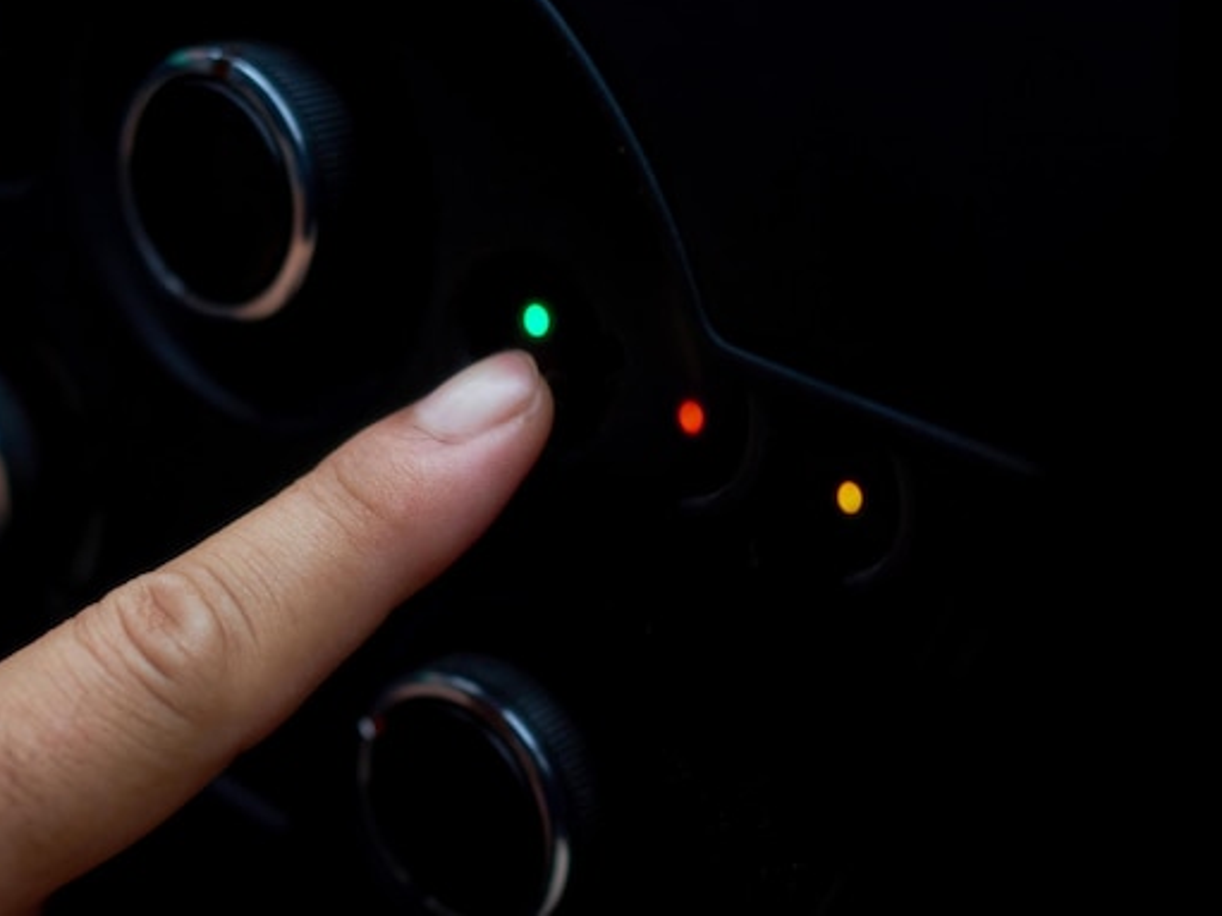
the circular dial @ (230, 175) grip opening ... 0.028 meters
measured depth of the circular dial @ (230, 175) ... 0.271 meters
